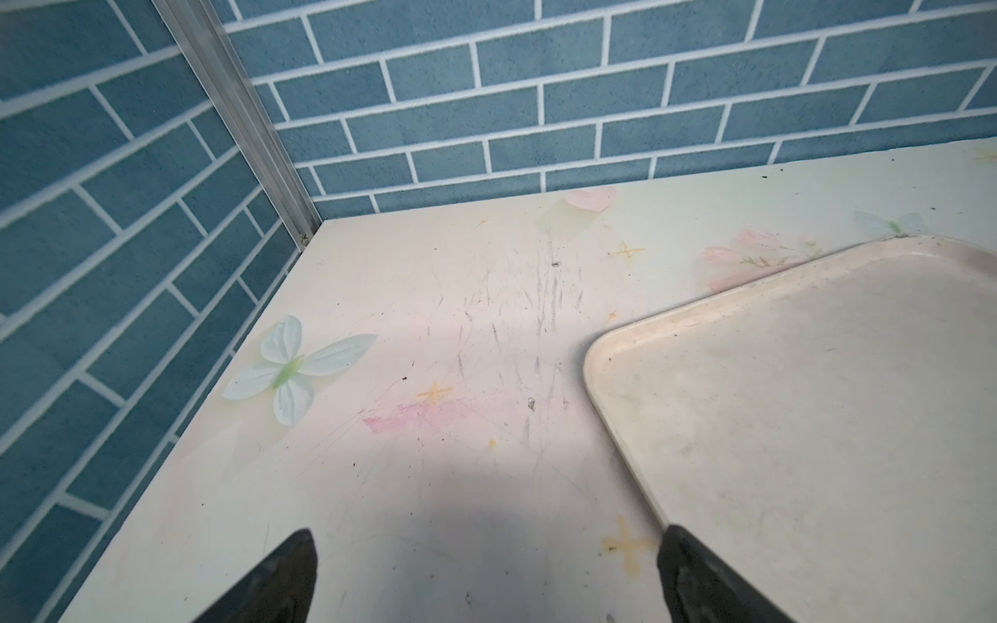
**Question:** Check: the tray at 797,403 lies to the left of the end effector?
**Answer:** no

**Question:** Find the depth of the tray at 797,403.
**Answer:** Depth: 7.5 inches.

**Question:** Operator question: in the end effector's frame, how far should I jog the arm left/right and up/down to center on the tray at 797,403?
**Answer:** Move the gripper 6.7 inches to the right and 1.2 inches down.

